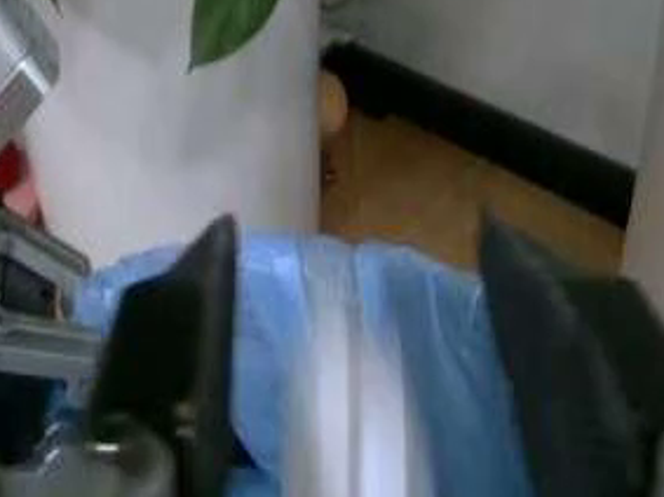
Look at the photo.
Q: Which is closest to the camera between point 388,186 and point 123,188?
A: point 123,188
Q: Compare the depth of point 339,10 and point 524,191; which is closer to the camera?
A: point 524,191
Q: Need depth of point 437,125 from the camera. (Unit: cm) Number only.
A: 113.4
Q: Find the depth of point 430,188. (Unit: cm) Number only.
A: 105.8
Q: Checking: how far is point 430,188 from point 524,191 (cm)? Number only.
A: 12.5
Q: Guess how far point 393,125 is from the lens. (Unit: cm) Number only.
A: 117.1
